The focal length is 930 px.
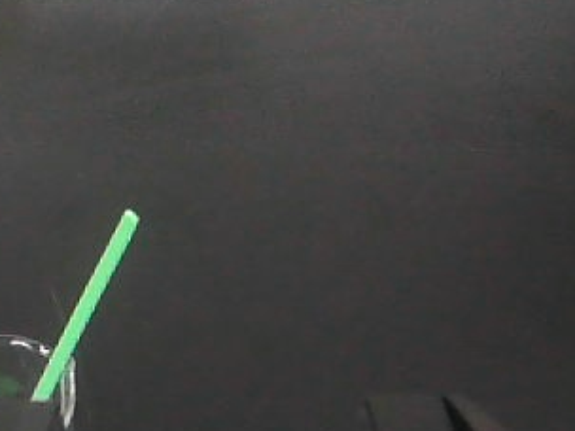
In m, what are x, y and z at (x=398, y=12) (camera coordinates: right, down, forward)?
(0.062, -0.115, 0.538)

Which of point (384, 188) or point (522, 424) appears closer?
point (522, 424)

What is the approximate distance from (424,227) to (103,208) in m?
0.137

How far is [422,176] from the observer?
1.386 ft

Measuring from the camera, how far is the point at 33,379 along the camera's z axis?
266mm

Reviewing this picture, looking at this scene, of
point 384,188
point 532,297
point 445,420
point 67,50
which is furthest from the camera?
point 67,50

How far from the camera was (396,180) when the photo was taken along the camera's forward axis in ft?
1.376

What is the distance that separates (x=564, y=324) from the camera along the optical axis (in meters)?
0.357

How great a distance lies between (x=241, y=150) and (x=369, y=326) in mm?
119

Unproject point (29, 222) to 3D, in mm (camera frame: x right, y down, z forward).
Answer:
(-109, 3, 389)

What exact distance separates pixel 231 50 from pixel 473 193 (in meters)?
0.161

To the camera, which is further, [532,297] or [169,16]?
[169,16]

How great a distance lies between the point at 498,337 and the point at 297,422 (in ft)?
0.278

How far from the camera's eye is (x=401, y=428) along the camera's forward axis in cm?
10.7

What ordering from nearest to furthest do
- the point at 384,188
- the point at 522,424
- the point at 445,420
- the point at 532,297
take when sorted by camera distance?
the point at 445,420 < the point at 522,424 < the point at 532,297 < the point at 384,188

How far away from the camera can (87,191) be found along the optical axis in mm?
406

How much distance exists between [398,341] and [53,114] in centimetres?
20.9

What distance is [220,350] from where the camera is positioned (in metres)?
0.340

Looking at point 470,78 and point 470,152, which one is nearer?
point 470,152

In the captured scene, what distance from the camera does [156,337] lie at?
0.343m

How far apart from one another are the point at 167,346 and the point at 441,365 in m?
0.099

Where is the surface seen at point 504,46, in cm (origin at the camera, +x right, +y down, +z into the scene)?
(11.5, -9.0, 51.1)

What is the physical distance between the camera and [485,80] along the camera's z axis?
48.5cm
